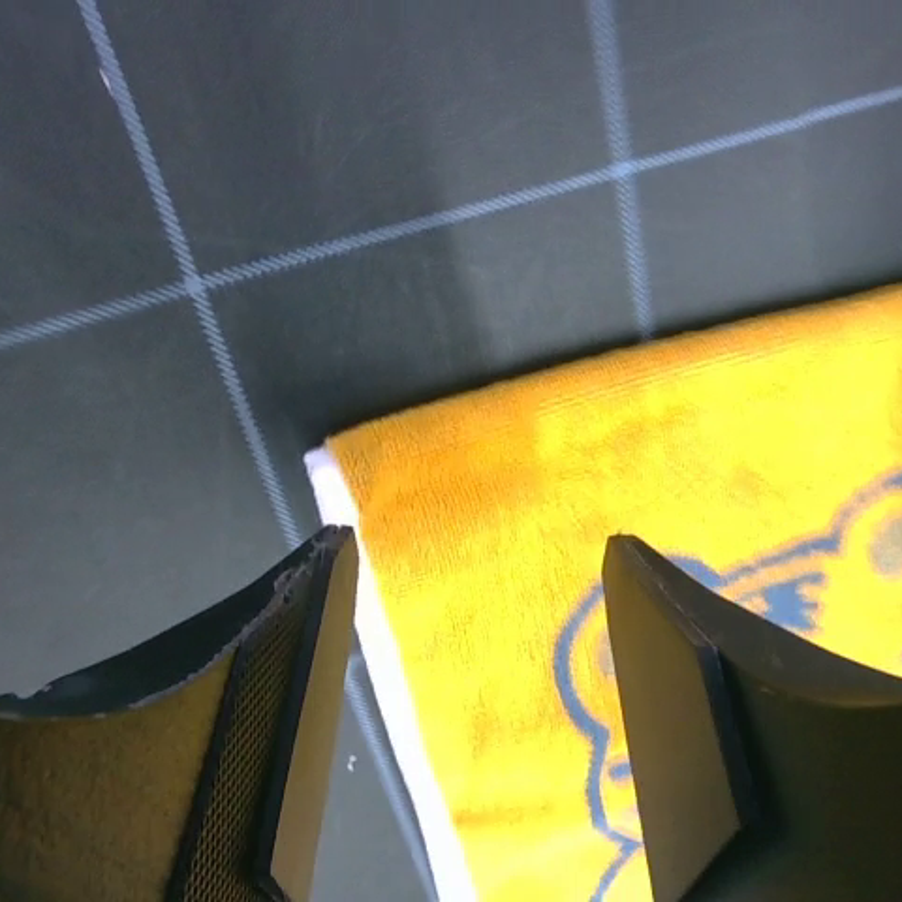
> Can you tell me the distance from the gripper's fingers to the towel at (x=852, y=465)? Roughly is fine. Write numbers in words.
Fourteen centimetres.
